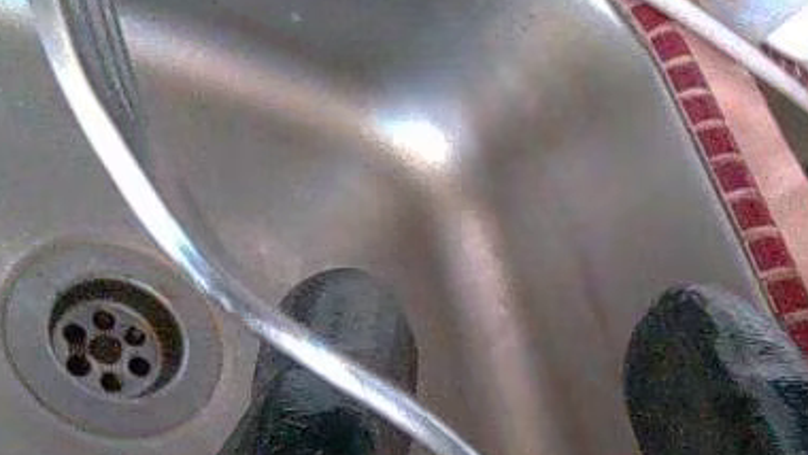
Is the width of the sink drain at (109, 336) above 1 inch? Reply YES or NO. YES.
